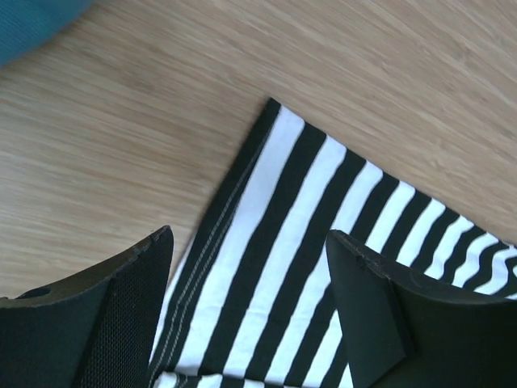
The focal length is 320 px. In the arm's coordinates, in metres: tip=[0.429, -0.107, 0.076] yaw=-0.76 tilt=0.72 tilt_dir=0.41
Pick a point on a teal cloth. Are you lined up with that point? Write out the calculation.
Teal cloth: at (29, 22)
Spot straight below the gripper: (222, 204)
Offset right in the image ≈ -0.087 m
Offset up in the image ≈ 0.093 m
Image right, in the arm's axes = (cos(yaw), sin(yaw)) = (cos(-0.76), sin(-0.76)) = (0.725, -0.689)
Image up, in the arm's axes = (-sin(yaw), cos(yaw)) = (0.689, 0.725)
Move = offset right · image right + offset up · image up = -0.087 · (0.725, -0.689) + 0.093 · (0.689, 0.725) = (0.001, 0.127) m
Target = tip + move = (0.429, -0.107) + (0.001, 0.127) = (0.430, 0.020) m
Distance to move = √(0.001² + 0.127²) = 0.127 m
Lined up (within 0.02 m)? 0.127 ≥ 0.02, so no
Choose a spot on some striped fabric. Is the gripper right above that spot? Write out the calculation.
Striped fabric: at (248, 319)
Spot straight below the gripper: (222, 204)
Offset right in the image ≈ 0.018 m
Offset up in the image ≈ -0.090 m
Image right, in the arm's axes = (cos(yaw), sin(yaw)) = (cos(-0.76), sin(-0.76)) = (0.725, -0.689)
Image up, in the arm's axes = (-sin(yaw), cos(yaw)) = (0.689, 0.725)
Move = offset right · image right + offset up · image up = 0.018 · (0.725, -0.689) + (-0.090) · (0.689, 0.725) = (-0.049, -0.078) m
Target = tip + move = (0.429, -0.107) + (-0.049, -0.078) = (0.380, -0.185) m
Distance to move = √((-0.049)² + (-0.078)²) = 0.092 m
Lined up (within 0.02 m)? 0.092 ≥ 0.02, so no
